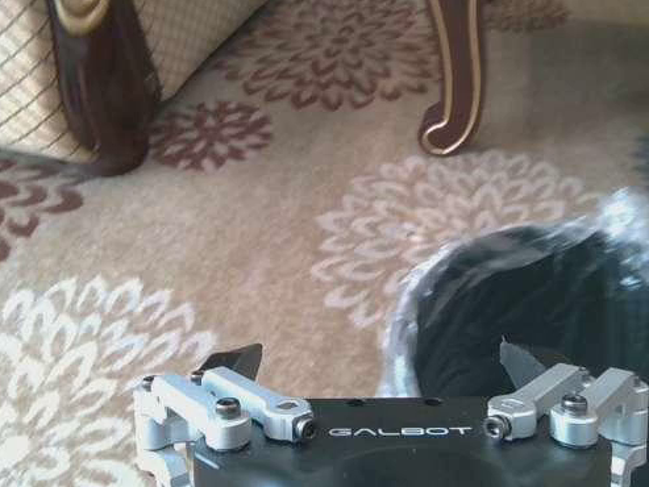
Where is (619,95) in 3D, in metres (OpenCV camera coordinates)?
(0.560, -0.281, 0.942)

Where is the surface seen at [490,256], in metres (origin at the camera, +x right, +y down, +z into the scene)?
(0.111, 0.008, 0.340)

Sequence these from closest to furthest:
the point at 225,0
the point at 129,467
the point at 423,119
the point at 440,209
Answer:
1. the point at 129,467
2. the point at 440,209
3. the point at 423,119
4. the point at 225,0

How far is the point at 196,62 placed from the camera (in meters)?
0.980

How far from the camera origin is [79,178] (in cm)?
83.7

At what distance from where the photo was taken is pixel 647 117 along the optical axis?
0.884 metres

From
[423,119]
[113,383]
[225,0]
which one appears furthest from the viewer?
[225,0]

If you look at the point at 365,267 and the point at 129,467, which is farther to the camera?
the point at 365,267

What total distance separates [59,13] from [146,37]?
184 mm

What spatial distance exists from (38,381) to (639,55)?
1216mm

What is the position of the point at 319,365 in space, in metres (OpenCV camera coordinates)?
(-0.005, 0.134, 0.575)

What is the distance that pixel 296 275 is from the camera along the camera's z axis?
67.0cm

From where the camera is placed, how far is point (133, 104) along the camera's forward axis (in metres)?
0.792

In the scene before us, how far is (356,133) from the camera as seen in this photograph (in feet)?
2.920

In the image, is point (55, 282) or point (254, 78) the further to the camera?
point (254, 78)

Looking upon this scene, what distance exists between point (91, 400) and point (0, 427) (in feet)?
0.286

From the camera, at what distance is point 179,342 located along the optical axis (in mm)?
607

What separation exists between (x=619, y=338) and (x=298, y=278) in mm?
399

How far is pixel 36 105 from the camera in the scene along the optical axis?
2.271ft

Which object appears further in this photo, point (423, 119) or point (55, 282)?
point (423, 119)

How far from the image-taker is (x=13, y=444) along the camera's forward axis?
532 millimetres

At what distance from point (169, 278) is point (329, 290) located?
8.18 inches

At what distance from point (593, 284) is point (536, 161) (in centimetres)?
51.8
